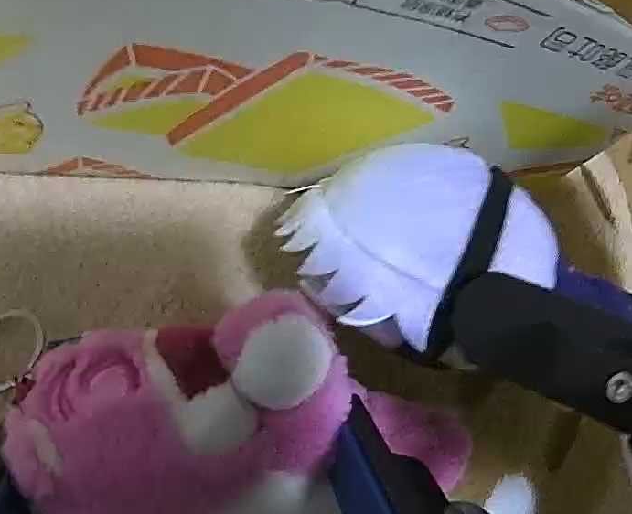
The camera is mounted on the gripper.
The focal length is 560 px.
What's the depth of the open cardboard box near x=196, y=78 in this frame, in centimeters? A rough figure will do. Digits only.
12
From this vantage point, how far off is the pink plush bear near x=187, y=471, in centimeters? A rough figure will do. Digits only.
9
